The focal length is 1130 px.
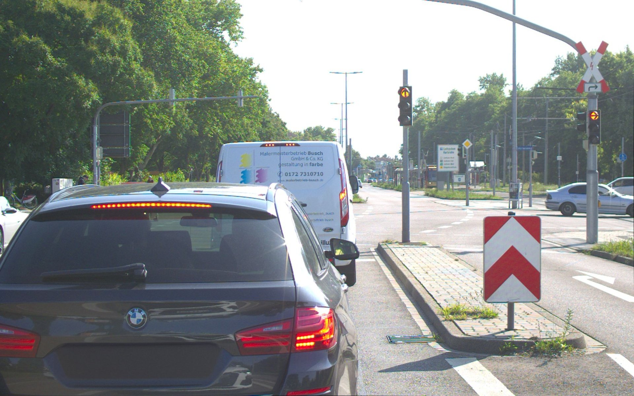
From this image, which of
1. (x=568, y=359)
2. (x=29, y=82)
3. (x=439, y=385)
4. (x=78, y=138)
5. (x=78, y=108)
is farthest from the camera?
(x=29, y=82)

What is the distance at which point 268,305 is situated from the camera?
4595 mm

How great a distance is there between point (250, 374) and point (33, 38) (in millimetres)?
53217

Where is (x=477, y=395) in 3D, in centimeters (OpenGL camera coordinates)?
(113, -138, -780)

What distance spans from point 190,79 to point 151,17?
4.25 metres

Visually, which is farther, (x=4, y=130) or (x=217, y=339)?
(x=4, y=130)

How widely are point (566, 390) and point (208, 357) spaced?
169 inches

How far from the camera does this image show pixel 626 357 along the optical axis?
9.44m

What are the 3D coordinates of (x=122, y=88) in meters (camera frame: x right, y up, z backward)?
(-10.45, 5.71, -61.51)

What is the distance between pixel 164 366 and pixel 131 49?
184 feet

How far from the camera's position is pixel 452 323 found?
10874 mm

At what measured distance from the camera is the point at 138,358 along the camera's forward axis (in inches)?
181

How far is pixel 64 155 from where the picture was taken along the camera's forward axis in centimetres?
6086

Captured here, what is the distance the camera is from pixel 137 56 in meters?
59.5

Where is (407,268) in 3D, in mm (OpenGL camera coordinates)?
(1392, -1119, -17056)

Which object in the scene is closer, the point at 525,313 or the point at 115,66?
the point at 525,313

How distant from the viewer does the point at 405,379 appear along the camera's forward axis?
8486mm

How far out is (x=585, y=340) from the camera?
9623 mm

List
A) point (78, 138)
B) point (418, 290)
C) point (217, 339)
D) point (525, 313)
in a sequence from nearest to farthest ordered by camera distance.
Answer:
point (217, 339) < point (525, 313) < point (418, 290) < point (78, 138)

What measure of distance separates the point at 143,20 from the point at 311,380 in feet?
209

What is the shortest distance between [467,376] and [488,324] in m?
1.53

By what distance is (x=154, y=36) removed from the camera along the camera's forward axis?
217ft

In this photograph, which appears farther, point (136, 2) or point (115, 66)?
point (136, 2)
